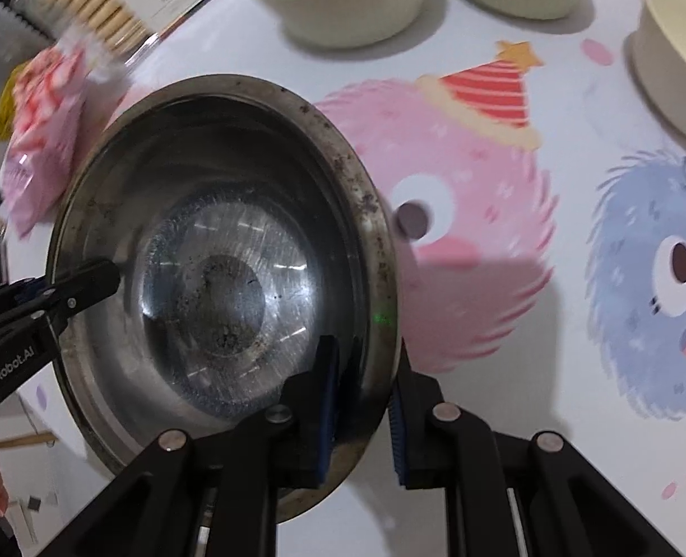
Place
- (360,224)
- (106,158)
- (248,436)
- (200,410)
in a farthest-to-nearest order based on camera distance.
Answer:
(200,410)
(106,158)
(360,224)
(248,436)

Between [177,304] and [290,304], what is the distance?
65 millimetres

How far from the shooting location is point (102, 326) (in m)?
0.156

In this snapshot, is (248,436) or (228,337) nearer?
(248,436)

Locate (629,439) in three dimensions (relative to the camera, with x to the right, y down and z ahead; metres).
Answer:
(0.152, 0.091, 0.121)

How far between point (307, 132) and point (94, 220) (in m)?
0.131

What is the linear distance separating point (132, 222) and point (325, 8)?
0.151 m

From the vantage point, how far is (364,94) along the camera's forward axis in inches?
6.85

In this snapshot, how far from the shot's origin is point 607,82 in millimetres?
139

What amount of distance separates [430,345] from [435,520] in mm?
98

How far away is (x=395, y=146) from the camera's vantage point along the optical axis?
16.7cm

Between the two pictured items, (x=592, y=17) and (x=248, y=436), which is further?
(x=592, y=17)

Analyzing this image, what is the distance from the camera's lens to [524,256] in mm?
147

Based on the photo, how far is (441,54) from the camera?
6.51 inches

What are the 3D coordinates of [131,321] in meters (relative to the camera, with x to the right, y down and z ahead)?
(-0.118, 0.025, 0.164)

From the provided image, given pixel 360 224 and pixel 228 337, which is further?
pixel 228 337

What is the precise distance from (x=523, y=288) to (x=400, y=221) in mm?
68

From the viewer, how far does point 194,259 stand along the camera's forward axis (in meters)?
0.165

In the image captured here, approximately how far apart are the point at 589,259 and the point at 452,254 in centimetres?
7.3

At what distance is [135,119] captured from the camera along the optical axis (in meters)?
0.121

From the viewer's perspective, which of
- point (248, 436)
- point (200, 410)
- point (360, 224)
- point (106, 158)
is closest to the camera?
point (248, 436)

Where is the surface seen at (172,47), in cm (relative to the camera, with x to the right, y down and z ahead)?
(-15.2, -19.8, 22.3)

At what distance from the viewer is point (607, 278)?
135 mm
